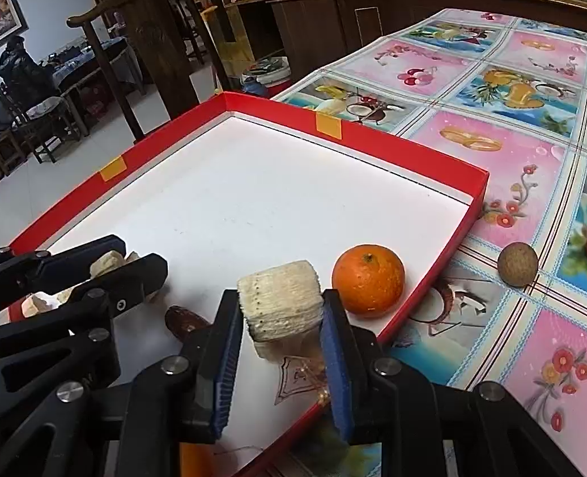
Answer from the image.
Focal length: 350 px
Could you estimate how far point (140, 388) is from the camera? Report lengths in inches.
Looks like 2.7 inches.

So is point (515, 31) further from the camera than 32 inches, would you say?
No.

How far apart are point (249, 18) and point (334, 9) in real space, point to point? Report lengths in inches.
I get 31.2 inches.

What's the depth of point (334, 9) in this frame? Report lengths in inches.
Estimated at 47.8 inches.

Has point (186, 132) got more than 7 inches of space between it and the camera?
Yes.

Measure point (515, 31) to point (184, 123), straight line. Report lengths in inches.
I'd say 19.3 inches.

For point (184, 123) and point (196, 382), whose distance to the camera is larger?
Point (184, 123) is further away.

